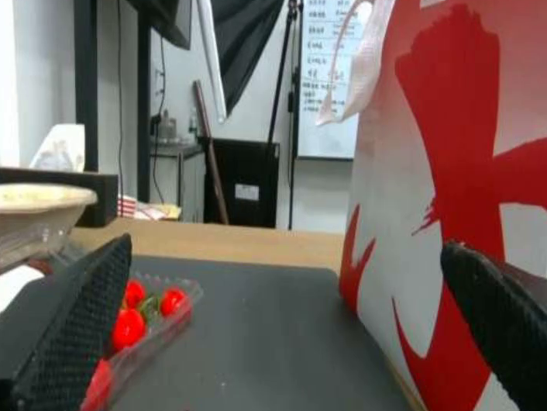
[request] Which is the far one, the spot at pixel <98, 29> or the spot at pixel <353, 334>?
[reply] The spot at pixel <98, 29>.
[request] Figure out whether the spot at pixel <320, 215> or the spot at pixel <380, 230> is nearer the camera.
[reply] The spot at pixel <380, 230>.
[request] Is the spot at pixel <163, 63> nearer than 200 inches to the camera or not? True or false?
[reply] True.
